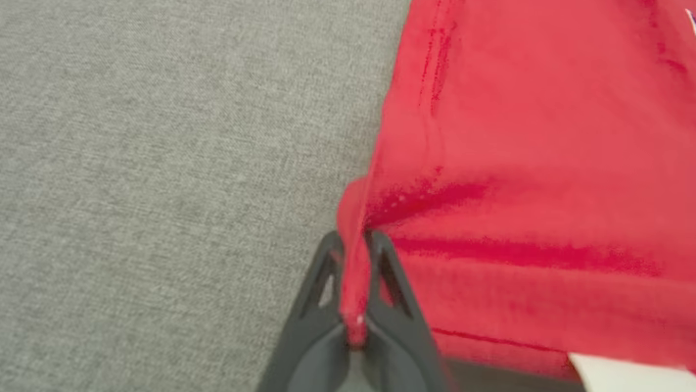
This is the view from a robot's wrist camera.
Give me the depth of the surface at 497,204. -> Approximately 5.5 inches
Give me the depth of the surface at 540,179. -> Approximately 5.8 inches
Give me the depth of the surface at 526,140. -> Approximately 6.4 inches
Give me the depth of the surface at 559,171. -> Approximately 6.0 inches
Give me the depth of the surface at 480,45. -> Approximately 7.9 inches
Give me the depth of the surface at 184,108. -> Approximately 6.6 inches
